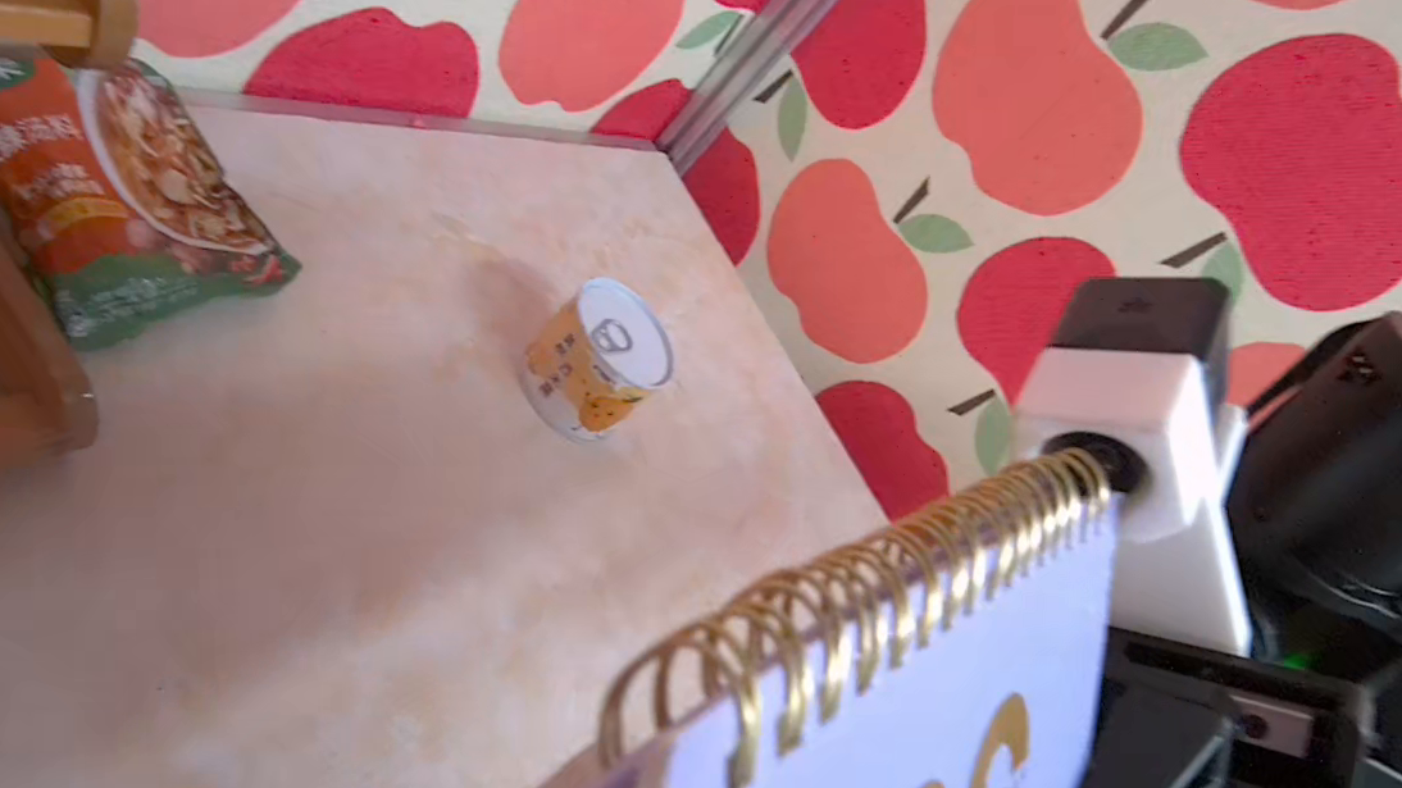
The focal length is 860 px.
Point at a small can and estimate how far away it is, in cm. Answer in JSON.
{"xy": [602, 364], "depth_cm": 49.5}
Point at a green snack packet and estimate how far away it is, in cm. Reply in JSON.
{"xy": [124, 196], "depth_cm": 36.8}
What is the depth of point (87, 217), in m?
0.348
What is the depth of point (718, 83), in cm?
82.4
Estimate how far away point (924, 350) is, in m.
0.803
